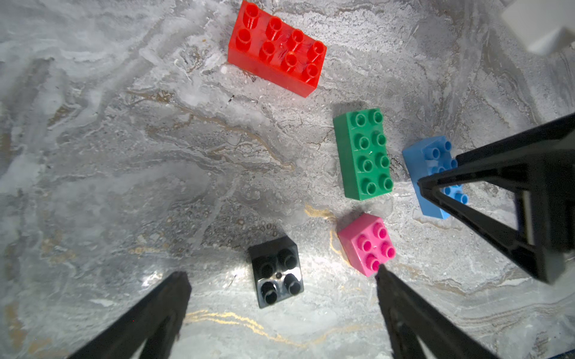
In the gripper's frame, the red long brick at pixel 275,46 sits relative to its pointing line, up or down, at 3.8 in up.
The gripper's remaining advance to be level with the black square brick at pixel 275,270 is 1.0 in.
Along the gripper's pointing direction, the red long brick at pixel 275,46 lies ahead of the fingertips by 3.7 in.
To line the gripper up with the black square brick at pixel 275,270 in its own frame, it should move 0.2 in left and 0.9 in down.
